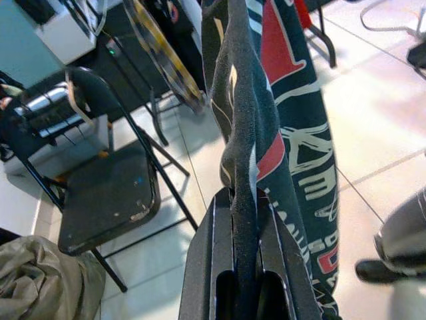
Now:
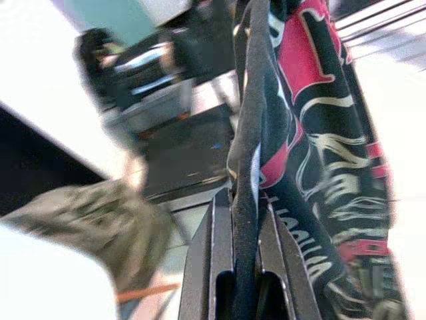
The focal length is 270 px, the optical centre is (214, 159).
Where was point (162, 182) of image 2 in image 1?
[85, 228]
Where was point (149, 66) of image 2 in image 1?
[55, 106]
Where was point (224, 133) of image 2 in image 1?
[147, 166]
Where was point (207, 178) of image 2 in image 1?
[134, 214]
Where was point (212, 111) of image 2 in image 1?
[132, 146]
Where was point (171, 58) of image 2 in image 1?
[80, 95]
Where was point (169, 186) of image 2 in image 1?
[93, 231]
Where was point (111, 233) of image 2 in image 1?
[27, 301]
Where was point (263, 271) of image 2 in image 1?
on the gripper
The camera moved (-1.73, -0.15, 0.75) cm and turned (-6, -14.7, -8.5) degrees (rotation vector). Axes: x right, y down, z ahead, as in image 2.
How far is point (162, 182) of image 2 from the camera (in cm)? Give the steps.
Same point in image 1: (85, 228)
Lens distortion: small
With the camera's turn undone = (85, 228) rotated by (6, 14.7, 8.5) degrees = (158, 181)
Parallax in x = 158 − 162 = -4 px, too small to triangulate
Estimated depth ≈ 89.8 cm
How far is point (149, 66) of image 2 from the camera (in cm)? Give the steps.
Same point in image 1: (55, 106)
Lens distortion: small
With the camera's turn undone = (55, 106) rotated by (6, 14.7, 8.5) degrees = (145, 66)
Parallax in x = 145 − 149 = -4 px, too small to triangulate
Estimated depth ≈ 88.3 cm
